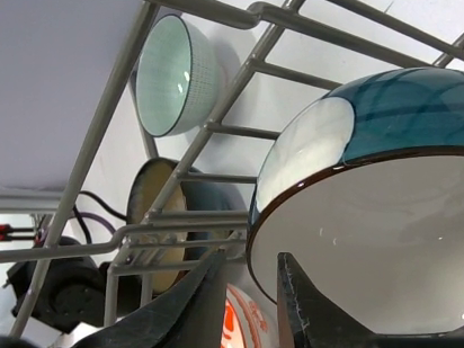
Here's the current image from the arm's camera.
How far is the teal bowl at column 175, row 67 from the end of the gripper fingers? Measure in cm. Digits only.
34
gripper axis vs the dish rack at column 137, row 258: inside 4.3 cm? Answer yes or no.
No
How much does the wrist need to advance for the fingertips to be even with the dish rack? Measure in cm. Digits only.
5
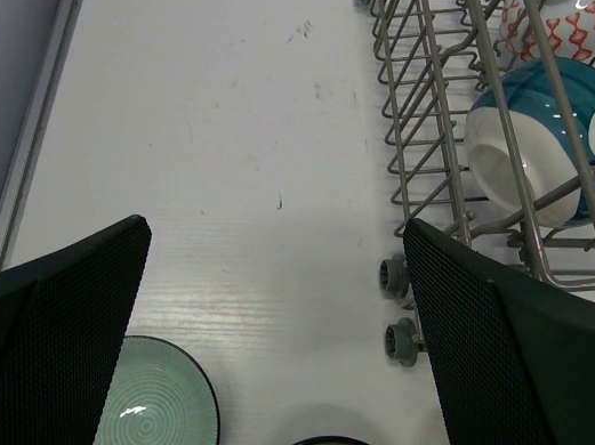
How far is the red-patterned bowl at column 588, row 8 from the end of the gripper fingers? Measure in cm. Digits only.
40
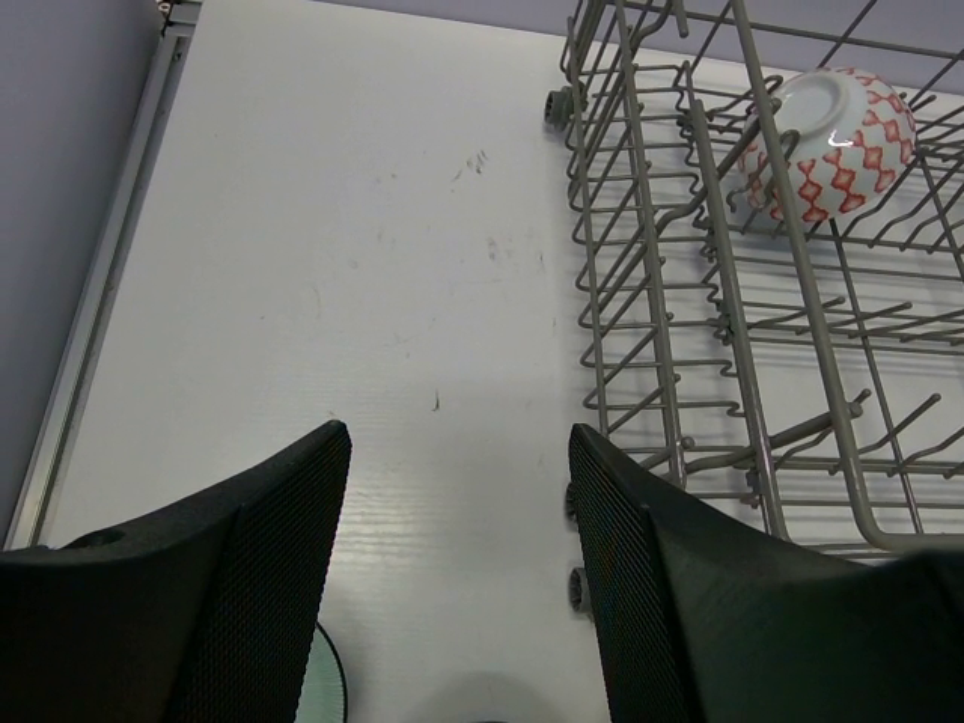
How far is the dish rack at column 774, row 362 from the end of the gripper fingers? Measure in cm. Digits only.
38
